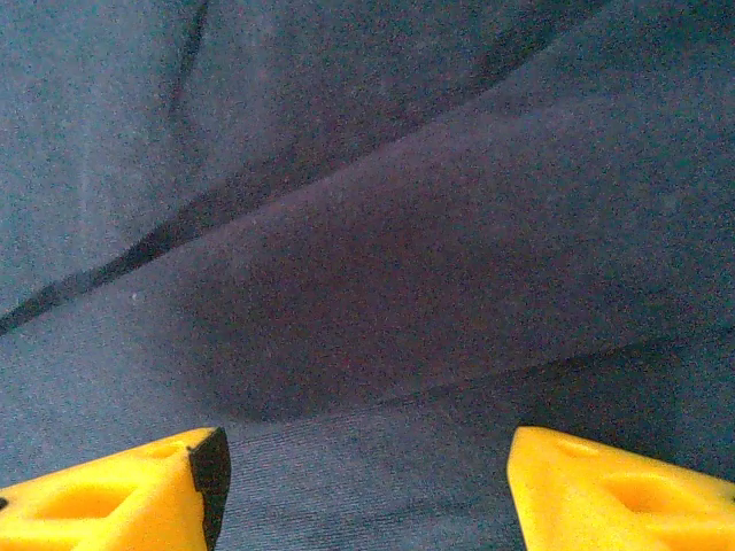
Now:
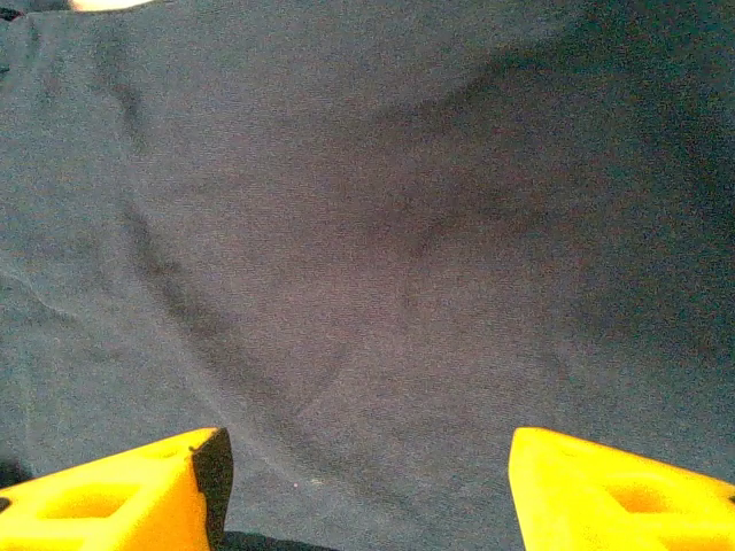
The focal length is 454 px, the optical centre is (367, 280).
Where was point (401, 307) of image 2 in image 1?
hidden
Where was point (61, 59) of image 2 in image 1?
out of view
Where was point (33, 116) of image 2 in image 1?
out of view
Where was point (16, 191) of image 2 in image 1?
out of view
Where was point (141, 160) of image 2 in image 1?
out of view
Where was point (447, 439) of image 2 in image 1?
out of view
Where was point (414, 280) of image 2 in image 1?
hidden
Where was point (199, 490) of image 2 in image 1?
on the gripper
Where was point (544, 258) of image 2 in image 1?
hidden
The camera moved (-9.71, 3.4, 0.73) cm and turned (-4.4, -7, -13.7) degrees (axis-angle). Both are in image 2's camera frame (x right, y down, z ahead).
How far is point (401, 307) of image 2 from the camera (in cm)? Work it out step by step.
Same point in image 1: hidden, so can't triangulate
Depth by eye ~ 14.5 cm
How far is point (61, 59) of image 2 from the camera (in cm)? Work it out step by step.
Same point in image 1: out of view, so can't triangulate
Depth by eye ~ 21.5 cm
